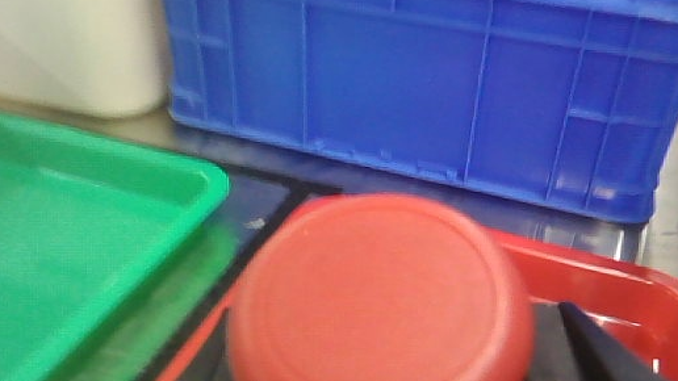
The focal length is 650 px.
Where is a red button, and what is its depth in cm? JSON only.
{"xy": [380, 333], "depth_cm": 8.1}
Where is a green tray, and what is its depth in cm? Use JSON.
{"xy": [83, 213], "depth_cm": 46.3}
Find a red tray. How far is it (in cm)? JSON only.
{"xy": [647, 306], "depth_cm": 39.5}
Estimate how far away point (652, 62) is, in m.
0.424
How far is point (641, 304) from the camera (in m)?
0.396
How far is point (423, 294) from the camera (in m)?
0.086
